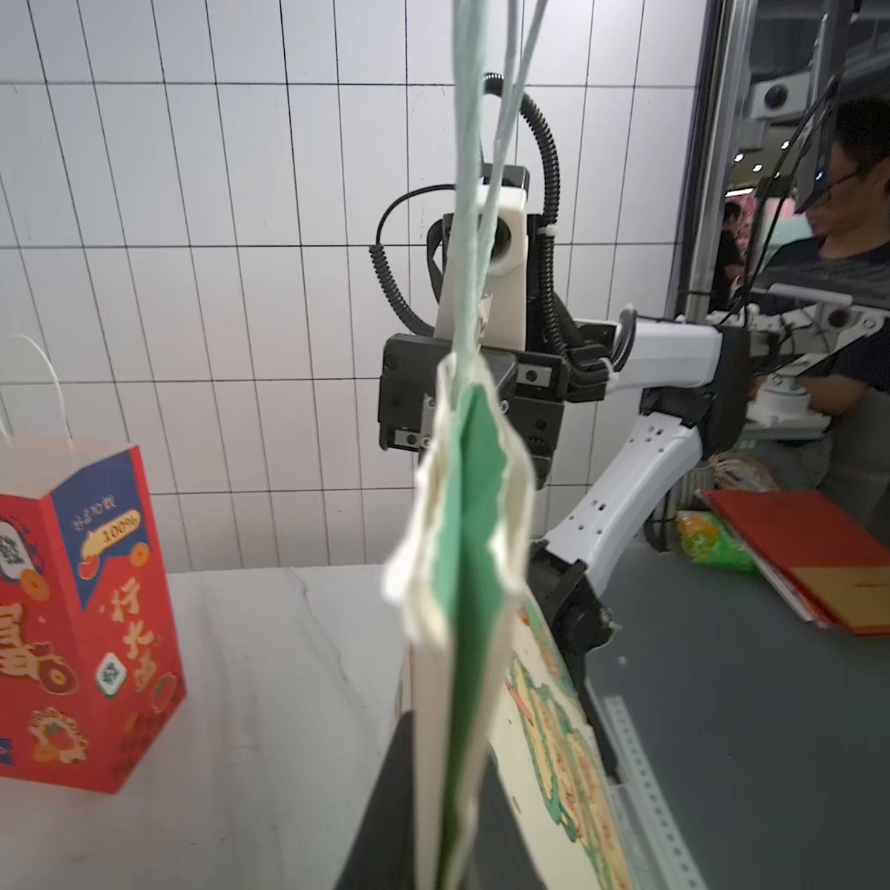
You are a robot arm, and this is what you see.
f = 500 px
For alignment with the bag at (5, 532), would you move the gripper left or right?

left

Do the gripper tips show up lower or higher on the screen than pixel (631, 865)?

higher

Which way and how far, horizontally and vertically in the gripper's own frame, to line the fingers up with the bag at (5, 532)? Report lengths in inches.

left 12 inches; down 5 inches

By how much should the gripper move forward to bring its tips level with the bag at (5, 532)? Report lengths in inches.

9 inches

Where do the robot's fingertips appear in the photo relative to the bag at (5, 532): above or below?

below

